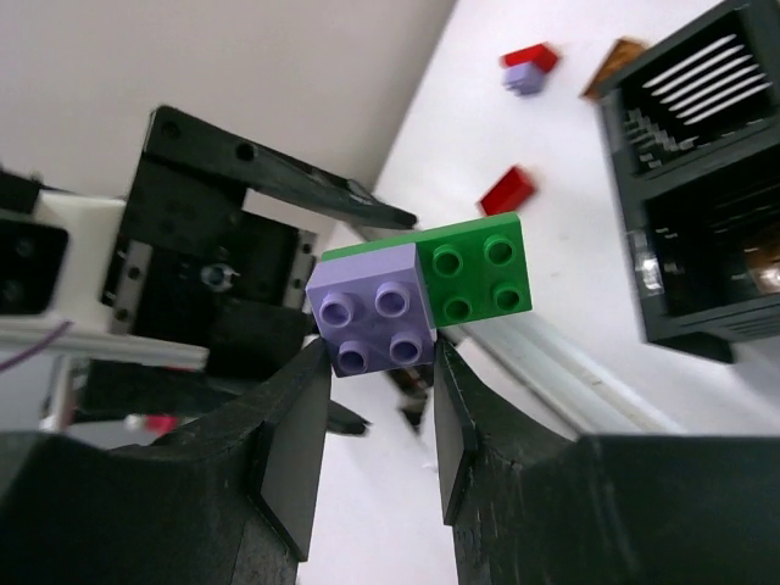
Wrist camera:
Before I do anything, I need to know how wide the purple lego near (367, 297) is. I need it in cm. Just the number.
Answer: 3.2
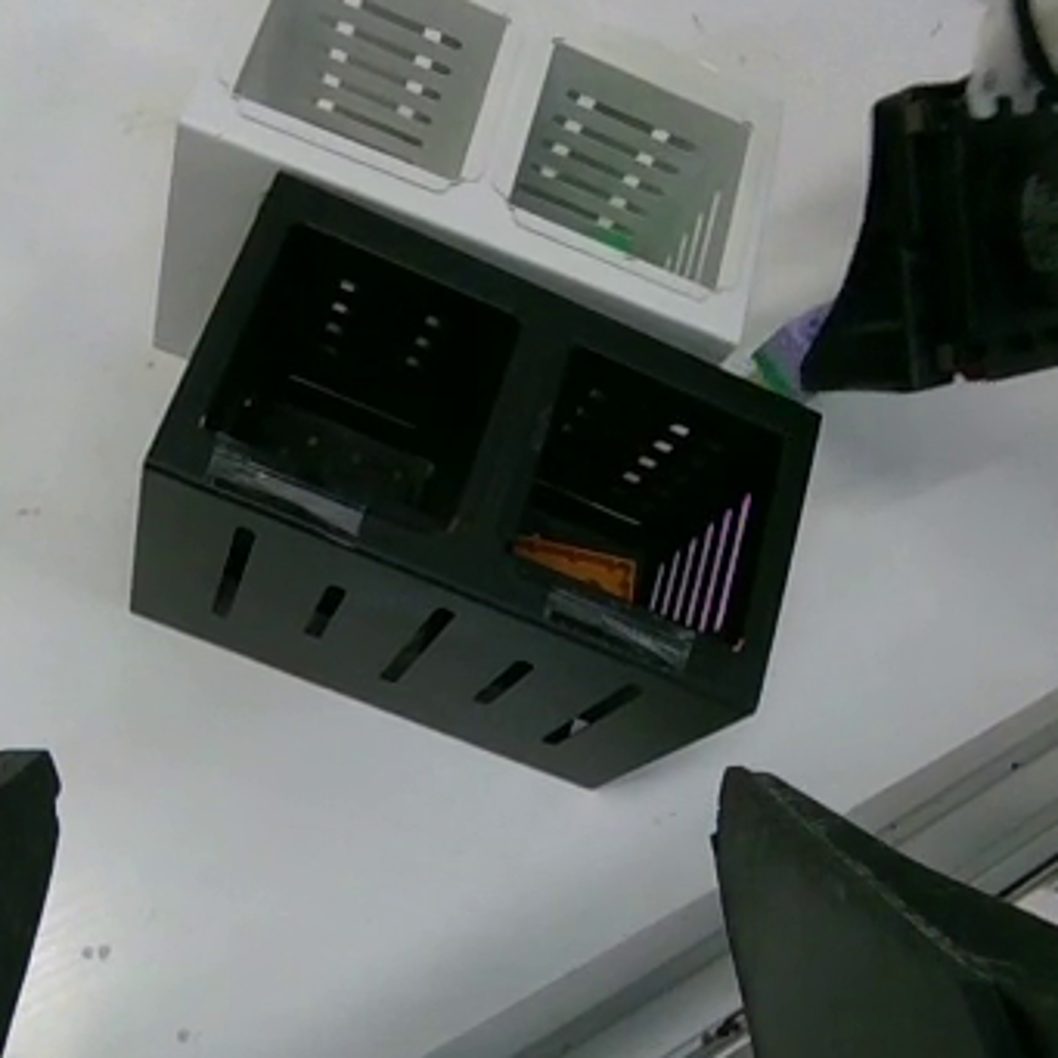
Before I do anything, I need to know how wide the black container near (398, 414) is. I need it in cm. Just the number.
Answer: 18.3
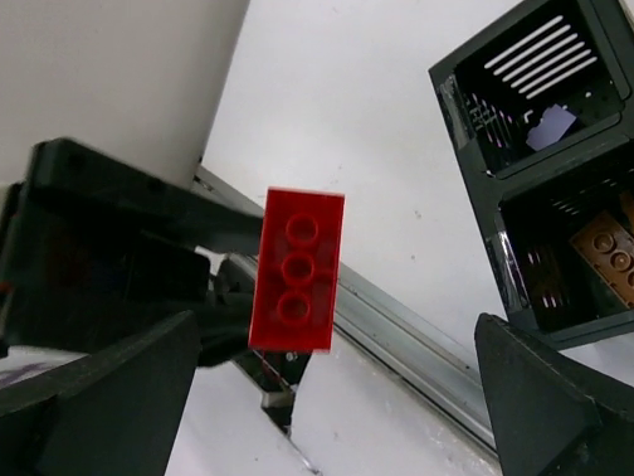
Before I do anything, I need to know how wide the red lego near (300, 244) is. I need it in cm. Just the number.
Answer: 3.1
